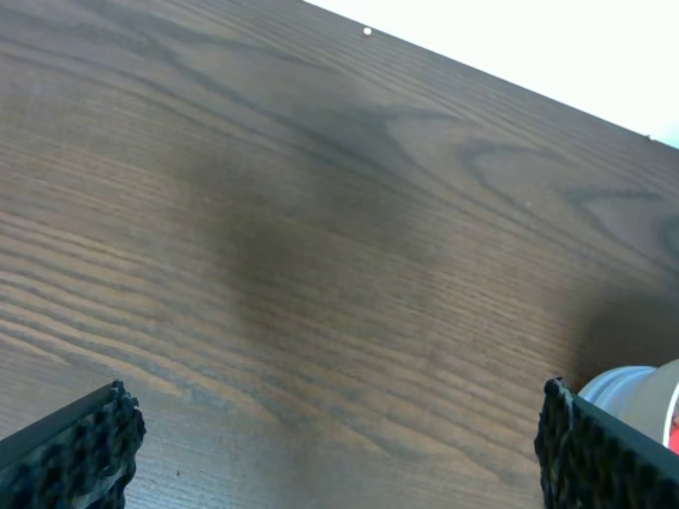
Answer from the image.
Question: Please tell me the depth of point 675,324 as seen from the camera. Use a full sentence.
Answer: In camera coordinates, point 675,324 has a depth of 38.9 cm.

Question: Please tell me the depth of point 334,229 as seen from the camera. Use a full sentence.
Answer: In camera coordinates, point 334,229 has a depth of 35.0 cm.

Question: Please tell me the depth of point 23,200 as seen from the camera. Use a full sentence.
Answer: In camera coordinates, point 23,200 has a depth of 30.9 cm.

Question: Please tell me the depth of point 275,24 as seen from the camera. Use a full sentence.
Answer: In camera coordinates, point 275,24 has a depth of 40.0 cm.

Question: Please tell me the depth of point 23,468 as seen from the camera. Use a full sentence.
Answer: In camera coordinates, point 23,468 has a depth of 6.3 cm.

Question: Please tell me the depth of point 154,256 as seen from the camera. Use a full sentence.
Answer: In camera coordinates, point 154,256 has a depth of 31.5 cm.

